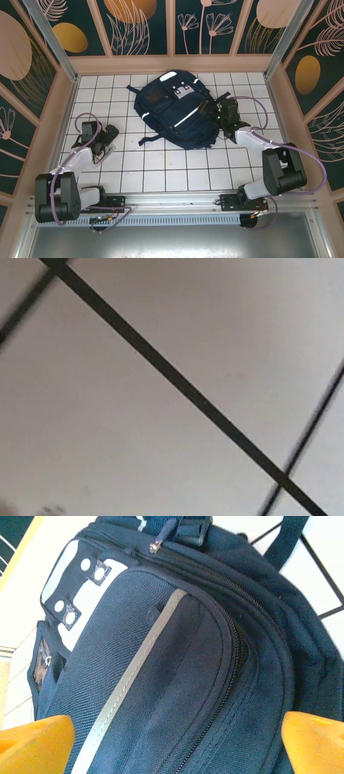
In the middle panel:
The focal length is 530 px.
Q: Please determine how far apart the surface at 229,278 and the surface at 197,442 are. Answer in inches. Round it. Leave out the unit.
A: 2
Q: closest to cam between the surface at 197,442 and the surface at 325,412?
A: surface at 197,442
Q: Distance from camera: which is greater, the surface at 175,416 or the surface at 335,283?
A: surface at 335,283
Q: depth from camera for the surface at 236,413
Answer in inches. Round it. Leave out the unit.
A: 6
